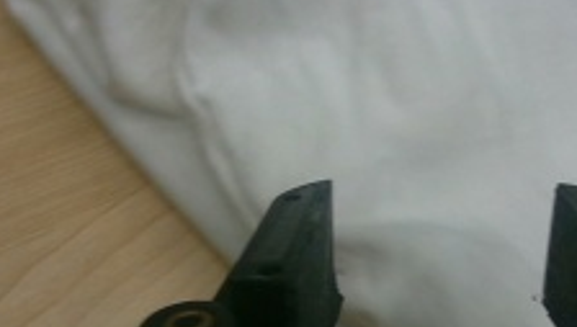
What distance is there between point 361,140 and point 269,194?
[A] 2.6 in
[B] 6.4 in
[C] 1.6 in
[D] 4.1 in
[C] 1.6 in
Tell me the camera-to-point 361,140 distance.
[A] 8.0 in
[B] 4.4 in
[A] 8.0 in
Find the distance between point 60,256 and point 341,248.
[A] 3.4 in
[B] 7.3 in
[A] 3.4 in
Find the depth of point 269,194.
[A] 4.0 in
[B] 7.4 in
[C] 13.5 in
[B] 7.4 in
